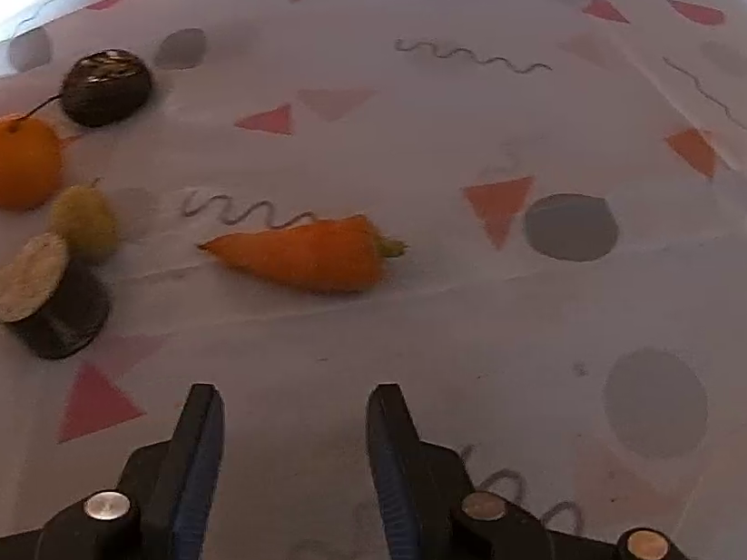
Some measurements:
- the orange carrot at pixel (329,253) estimated length: 51 millimetres
- the orange carrot at pixel (329,253) physical width: 18 millimetres
- depth to the small yellow round fruit at pixel (81,217): 175 millimetres
